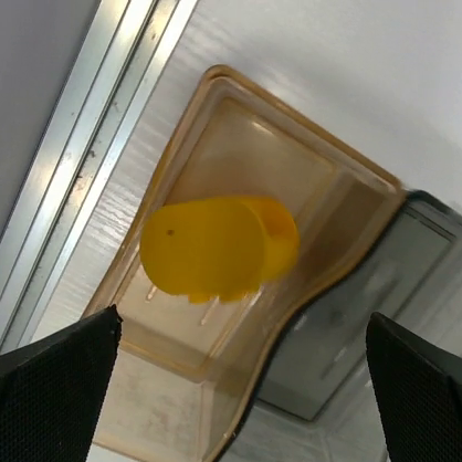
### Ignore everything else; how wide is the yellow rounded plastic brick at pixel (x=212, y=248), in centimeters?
4.4

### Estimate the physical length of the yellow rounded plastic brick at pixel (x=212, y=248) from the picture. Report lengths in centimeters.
6.9

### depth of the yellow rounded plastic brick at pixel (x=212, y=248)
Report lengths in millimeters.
180

